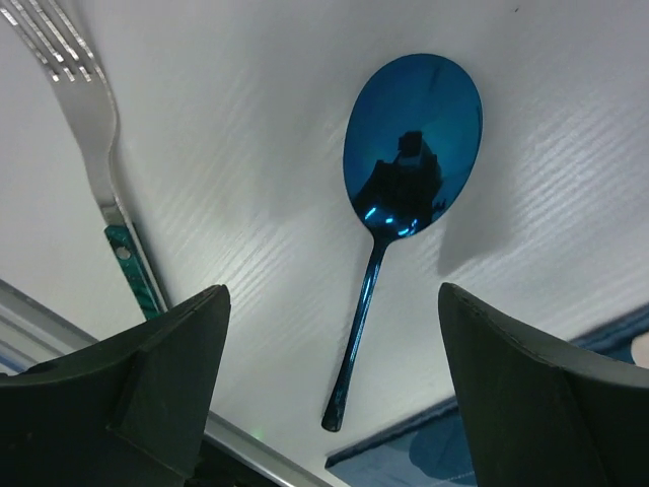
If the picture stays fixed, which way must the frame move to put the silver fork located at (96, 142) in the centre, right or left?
Left.
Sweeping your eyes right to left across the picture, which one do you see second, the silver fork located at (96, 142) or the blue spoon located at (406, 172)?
The silver fork.
